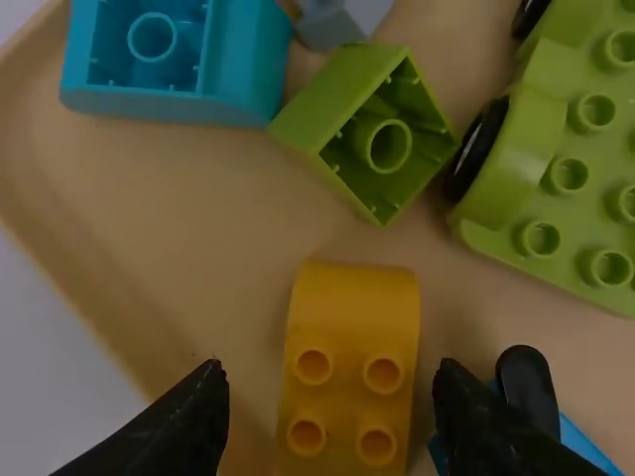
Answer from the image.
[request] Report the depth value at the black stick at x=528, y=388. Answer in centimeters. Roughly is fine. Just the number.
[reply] 9
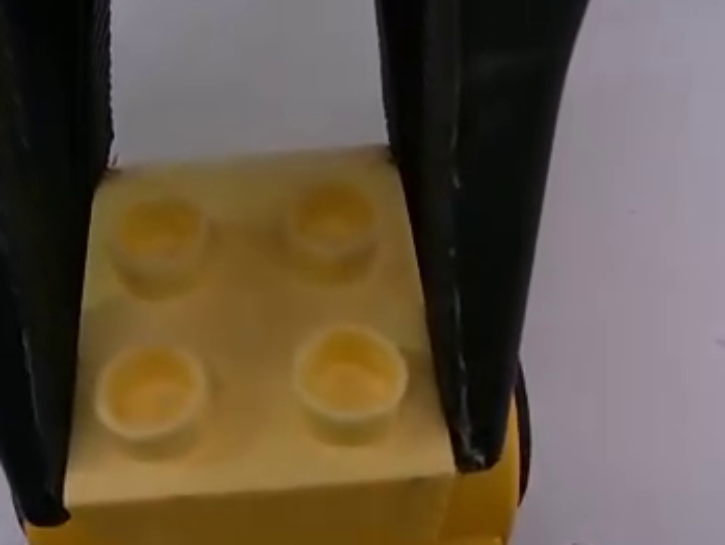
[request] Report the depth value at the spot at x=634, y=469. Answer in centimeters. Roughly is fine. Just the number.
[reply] 12
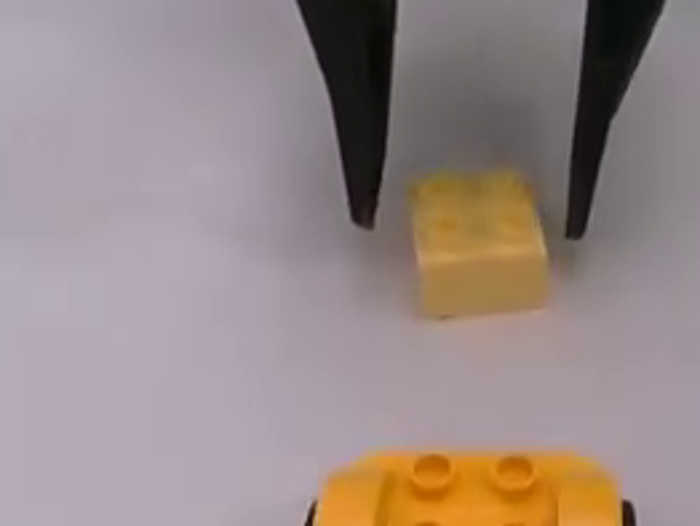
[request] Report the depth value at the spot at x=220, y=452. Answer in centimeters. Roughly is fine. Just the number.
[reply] 24
